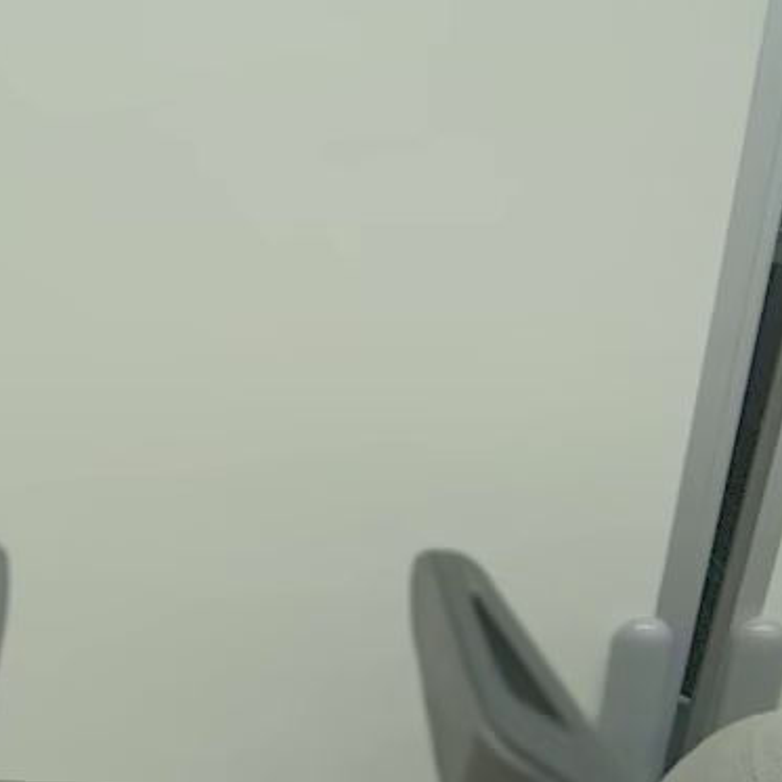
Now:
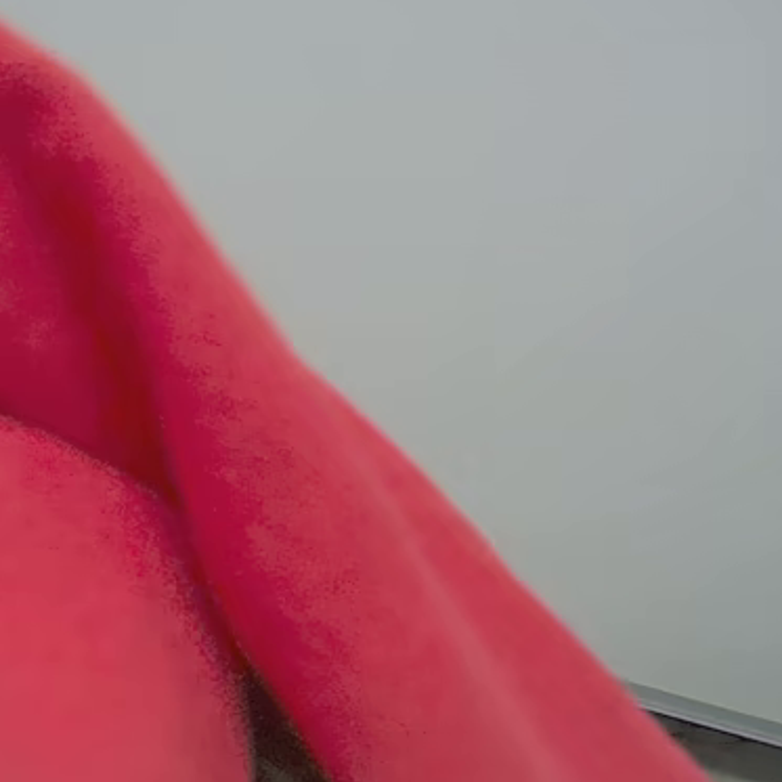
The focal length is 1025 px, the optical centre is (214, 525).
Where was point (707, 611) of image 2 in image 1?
[335, 711]
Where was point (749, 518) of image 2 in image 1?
[342, 623]
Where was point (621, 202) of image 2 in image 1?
[170, 384]
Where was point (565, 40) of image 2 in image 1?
[94, 266]
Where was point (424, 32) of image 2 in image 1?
out of view
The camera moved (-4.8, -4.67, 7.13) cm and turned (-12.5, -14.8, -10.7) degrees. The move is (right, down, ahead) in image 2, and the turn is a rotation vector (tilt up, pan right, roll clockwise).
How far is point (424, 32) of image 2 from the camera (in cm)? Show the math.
Match in image 1: out of view, so can't triangulate
Depth by eye ≈ 52.6 cm
